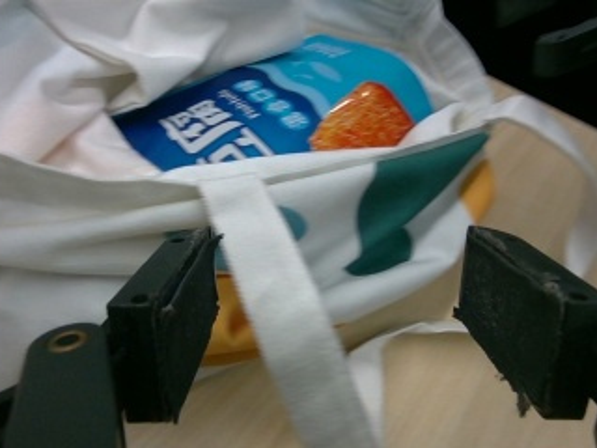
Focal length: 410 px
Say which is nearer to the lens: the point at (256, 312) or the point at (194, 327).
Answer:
the point at (194, 327)
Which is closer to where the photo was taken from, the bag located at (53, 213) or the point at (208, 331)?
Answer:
the point at (208, 331)
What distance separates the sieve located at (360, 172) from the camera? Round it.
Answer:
I can't tell, because I don't see any sieve.
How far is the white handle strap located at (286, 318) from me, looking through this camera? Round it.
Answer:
~13 cm
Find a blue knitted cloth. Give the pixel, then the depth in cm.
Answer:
I can't tell, because I don't see any blue knitted cloth.
